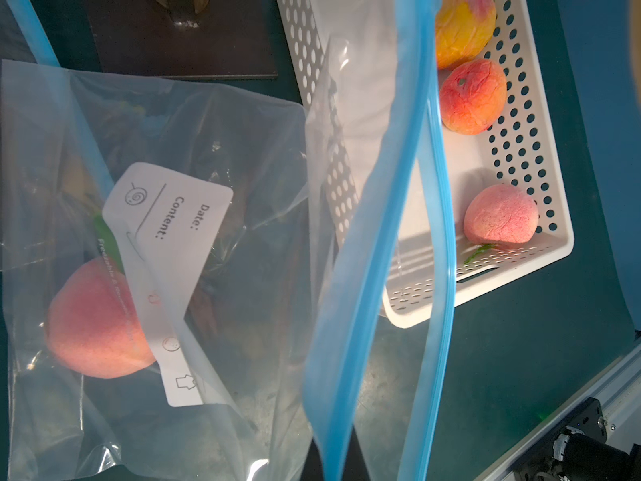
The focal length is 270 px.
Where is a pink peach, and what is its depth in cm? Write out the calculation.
Location: (502, 213)
Edge pixels: (499, 243), (503, 184)
Apparent span = √((503 - 499)² + (243 - 184)²) = 59 px
Actual span ≈ 6.4 cm
Depth = focal length × actual span / apparent span = 270 × 6.4 / 59 = 29.3 cm
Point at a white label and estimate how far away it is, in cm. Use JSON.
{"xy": [163, 209], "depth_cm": 18.5}
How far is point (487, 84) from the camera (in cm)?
27.7
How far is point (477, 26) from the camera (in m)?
0.278
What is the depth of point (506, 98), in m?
0.312
